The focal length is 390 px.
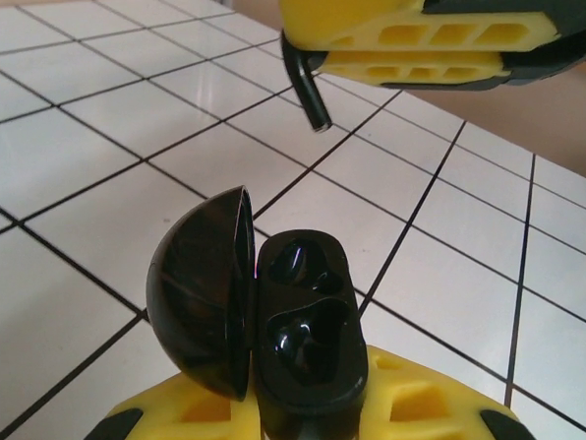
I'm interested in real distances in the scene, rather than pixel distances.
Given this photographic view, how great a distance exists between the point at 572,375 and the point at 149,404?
29.2 cm

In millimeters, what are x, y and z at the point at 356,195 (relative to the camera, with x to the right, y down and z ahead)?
(56, -22, 343)

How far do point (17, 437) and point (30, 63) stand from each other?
1.129 feet

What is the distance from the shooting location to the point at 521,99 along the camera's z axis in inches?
21.73

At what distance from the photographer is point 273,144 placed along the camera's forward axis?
371 mm

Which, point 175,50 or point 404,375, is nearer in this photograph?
point 404,375

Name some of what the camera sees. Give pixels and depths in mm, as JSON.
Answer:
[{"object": "dark earbud", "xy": [307, 92], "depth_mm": 105}, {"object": "black charging case", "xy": [305, 334], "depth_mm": 74}]

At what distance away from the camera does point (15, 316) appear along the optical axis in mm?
193

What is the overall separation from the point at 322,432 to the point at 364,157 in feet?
1.158

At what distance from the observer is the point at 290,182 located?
1.091 feet

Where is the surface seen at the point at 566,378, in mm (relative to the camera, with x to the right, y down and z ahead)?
(181, 104, 250)

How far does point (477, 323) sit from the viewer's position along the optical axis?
26.6 centimetres

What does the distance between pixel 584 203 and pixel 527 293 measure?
0.225 metres

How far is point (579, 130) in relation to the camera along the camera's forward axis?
53.6 cm

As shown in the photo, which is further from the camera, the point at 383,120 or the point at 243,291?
the point at 383,120

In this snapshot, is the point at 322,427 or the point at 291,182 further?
the point at 291,182

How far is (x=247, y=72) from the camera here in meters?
0.476

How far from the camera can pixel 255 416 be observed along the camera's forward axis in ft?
0.203
